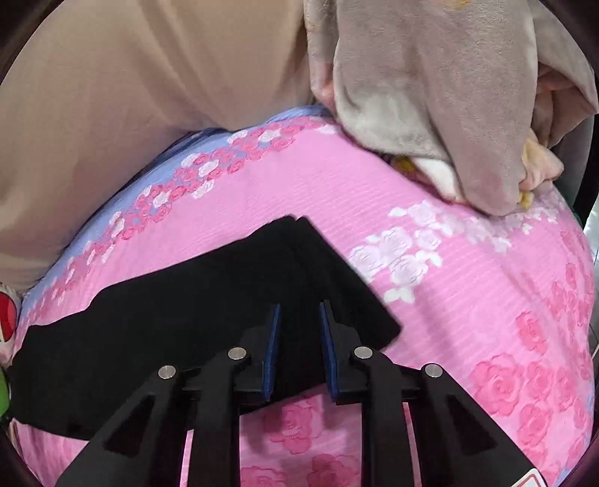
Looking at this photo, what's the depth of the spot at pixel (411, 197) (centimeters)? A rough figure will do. Somewhere near 19 centimeters.
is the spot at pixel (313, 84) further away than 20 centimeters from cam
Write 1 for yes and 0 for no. 1
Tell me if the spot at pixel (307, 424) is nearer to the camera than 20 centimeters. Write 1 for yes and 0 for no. 1
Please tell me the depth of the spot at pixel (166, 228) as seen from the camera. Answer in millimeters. Close to 255 millimeters.
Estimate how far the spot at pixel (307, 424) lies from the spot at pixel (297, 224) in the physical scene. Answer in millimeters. I get 141 millimeters.
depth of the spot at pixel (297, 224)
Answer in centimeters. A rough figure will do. The depth is 18 centimeters.
